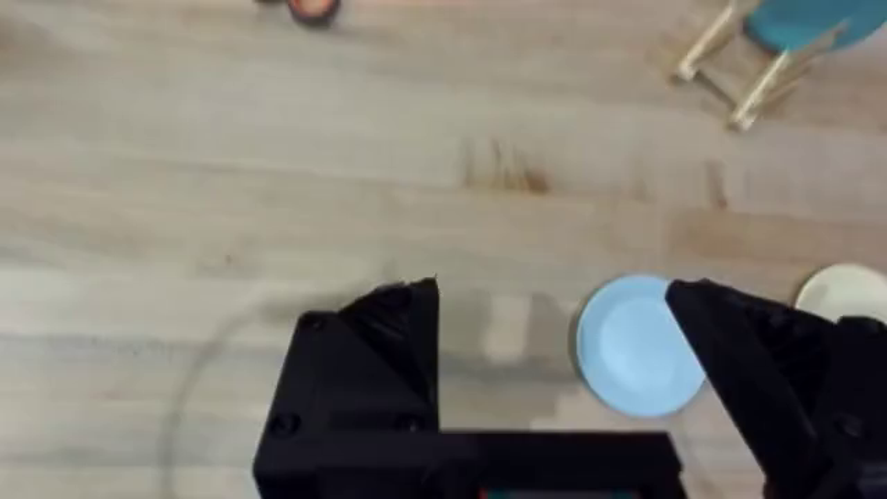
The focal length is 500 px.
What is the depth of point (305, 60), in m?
0.418
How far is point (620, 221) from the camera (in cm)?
43.0
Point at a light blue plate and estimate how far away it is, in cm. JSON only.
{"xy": [639, 365], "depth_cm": 40.9}
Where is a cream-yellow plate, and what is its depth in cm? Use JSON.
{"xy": [846, 290], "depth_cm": 44.3}
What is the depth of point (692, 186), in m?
0.445
